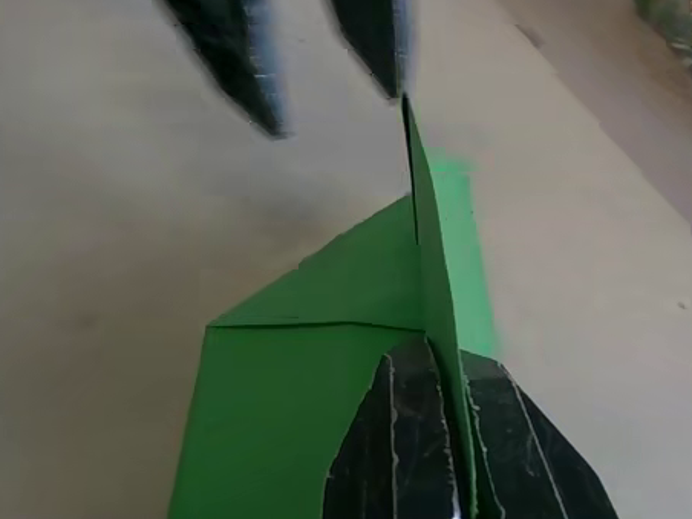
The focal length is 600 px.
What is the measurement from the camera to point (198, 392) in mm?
125

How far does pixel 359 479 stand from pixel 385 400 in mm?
12

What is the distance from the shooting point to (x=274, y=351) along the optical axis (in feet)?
0.434

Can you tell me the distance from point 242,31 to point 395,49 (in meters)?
0.040

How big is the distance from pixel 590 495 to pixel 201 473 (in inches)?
3.09

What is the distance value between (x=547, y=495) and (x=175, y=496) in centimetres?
7.7

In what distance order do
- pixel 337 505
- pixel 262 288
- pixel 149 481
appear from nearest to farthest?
pixel 337 505
pixel 149 481
pixel 262 288

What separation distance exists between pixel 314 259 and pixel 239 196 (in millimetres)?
28

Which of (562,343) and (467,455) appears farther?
(562,343)

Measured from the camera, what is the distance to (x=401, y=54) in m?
0.155

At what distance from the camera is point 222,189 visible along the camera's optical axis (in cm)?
16.3

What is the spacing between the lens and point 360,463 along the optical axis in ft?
0.210

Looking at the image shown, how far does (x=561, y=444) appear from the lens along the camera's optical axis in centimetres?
6.5

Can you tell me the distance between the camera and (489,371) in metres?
0.077

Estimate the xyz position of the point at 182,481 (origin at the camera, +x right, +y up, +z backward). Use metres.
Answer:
(-0.031, -0.042, -0.114)

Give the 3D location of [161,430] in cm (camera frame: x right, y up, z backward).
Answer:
(-3.5, -3.3, -11.7)

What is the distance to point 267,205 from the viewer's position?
163 millimetres

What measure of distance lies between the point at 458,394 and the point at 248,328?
0.072 meters

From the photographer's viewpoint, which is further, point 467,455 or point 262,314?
point 262,314

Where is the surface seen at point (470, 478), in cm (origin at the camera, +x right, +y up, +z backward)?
(1.3, -2.3, -6.2)

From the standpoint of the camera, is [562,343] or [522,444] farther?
[562,343]

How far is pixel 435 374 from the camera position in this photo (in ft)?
0.248

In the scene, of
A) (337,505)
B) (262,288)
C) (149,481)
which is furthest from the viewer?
(262,288)
